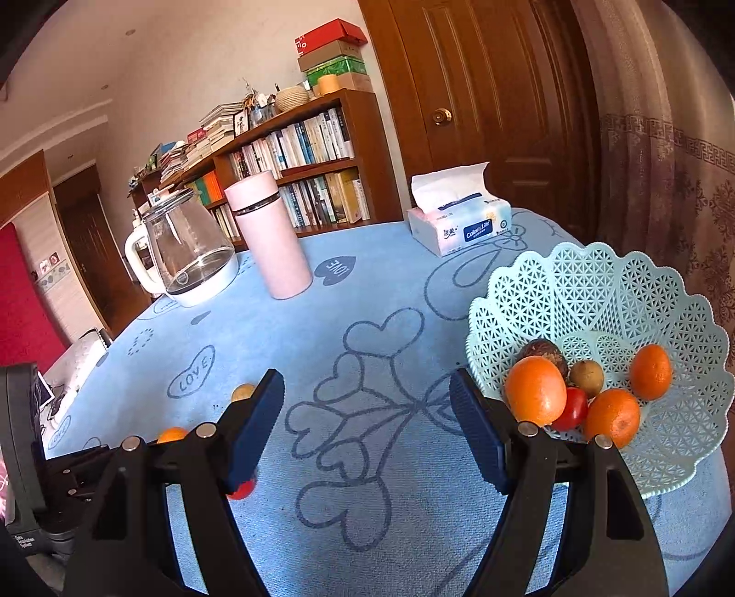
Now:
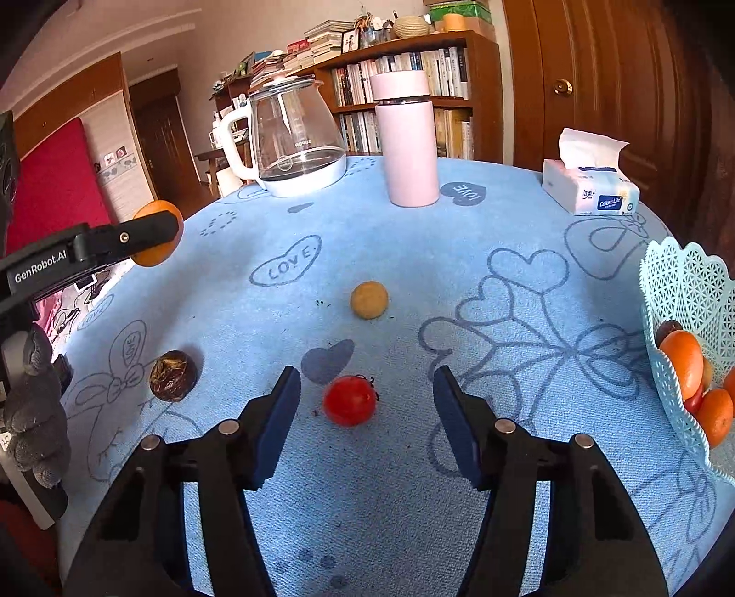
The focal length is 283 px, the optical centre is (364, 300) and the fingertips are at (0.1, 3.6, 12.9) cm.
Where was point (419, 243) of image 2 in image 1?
[287, 335]
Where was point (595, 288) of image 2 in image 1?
[453, 331]
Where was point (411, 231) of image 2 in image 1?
[282, 325]
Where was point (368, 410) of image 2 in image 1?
[251, 486]
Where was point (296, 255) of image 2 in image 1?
[197, 366]
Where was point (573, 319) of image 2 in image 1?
[424, 372]
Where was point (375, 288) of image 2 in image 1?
[246, 390]
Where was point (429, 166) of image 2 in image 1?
[292, 257]
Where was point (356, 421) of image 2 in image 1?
[244, 495]
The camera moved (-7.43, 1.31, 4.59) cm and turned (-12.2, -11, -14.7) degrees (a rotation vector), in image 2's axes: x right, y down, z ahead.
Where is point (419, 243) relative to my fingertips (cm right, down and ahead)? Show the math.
Match in image 1: (287, 335)
Lens distortion: small
Corrected for the turn = (287, 335) rotated by (12.2, 11, 14.7) degrees = (344, 262)
Shift in x = 344 - 419 = -75 px
Pixels from centre = 344 - 364 = -20 px
Depth = (focal length * move right - pixels from centre * move ahead) / shift = (283 * (-7.43) - (-20) * 4.59) / (-75) = (-2102.69 - (-91.8)) / (-75) = -2010.89 / (-75) = 26.8 cm
Right of the camera ≈ 5.3 cm
Down from the camera ≈ -5.6 cm
From the fingertips = (right, down, depth) - fingertips = (5.3, -5.6, 26.8) - (0.1, 3.6, 12.9) = (5.2, -9.2, 13.9) cm
Is that point where the fingertips would close? no
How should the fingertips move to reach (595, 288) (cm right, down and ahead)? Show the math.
Match in image 1: (453, 331)
Lens distortion: too large to triangulate
Depth by eye ≈ 17.8 cm
Right of the camera ≈ 19.2 cm
Down from the camera ≈ -1.1 cm
From the fingertips = (right, down, depth) - fingertips = (19.2, -1.1, 17.8) - (0.1, 3.6, 12.9) = (19.1, -4.7, 4.9) cm
Is that point where the fingertips would close? no
